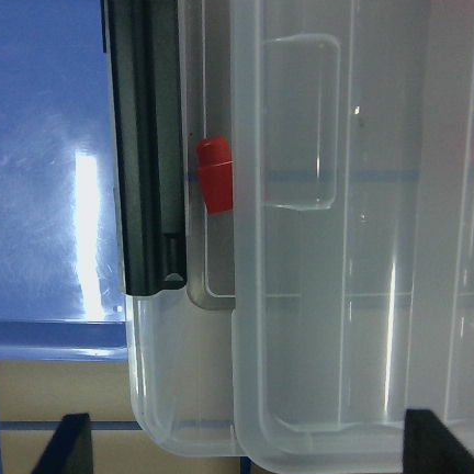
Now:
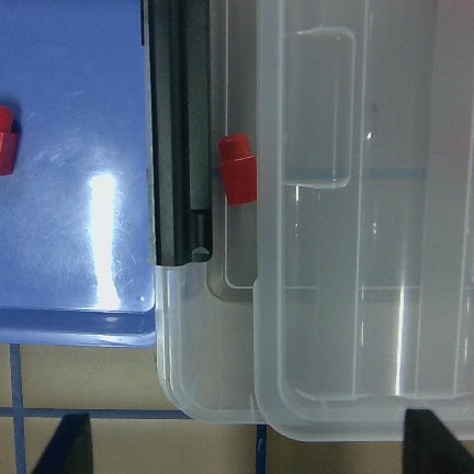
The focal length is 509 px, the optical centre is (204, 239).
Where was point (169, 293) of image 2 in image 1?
[140, 323]
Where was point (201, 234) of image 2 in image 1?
[174, 259]
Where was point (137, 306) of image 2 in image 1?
[114, 317]
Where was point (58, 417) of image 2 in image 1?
[36, 429]
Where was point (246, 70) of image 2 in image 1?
[226, 66]
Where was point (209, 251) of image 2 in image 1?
[182, 277]
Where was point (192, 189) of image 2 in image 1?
[163, 211]
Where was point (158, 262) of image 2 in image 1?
[128, 290]
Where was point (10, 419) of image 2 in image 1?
out of view
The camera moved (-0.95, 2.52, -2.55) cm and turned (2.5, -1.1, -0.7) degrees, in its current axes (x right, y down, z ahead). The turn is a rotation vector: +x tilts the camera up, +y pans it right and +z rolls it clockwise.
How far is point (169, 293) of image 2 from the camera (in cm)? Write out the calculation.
Match in image 1: (140, 323)
Lens distortion: small
Without the rotation = (140, 323) rotated by (-2.5, 1.1, 0.7) degrees = (148, 345)
Shift in y = 345 - 293 = 52 px
Pixels from centre = 345 - 239 = 106 px
Depth = (focal length · move down - pixels from centre · move ahead) / shift = (509 · 2.52 - 106 · (-2.55)) / 52 = (1282.68 - (-270.3)) / 52 = 1552.98 / 52 = 29.9 cm
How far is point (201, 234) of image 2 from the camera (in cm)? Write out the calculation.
Match in image 1: (174, 259)
Lens distortion: small
Without the rotation = (174, 259) rotated by (-2.5, 1.1, 0.7) degrees = (183, 281)
Shift in y = 281 - 234 = 47 px
Pixels from centre = 281 - 239 = 42 px
Depth = (focal length · move down - pixels from centre · move ahead) / shift = (509 · 2.52 - 42 · (-2.55)) / 47 = (1282.68 - (-107.1)) / 47 = 1389.78 / 47 = 29.6 cm
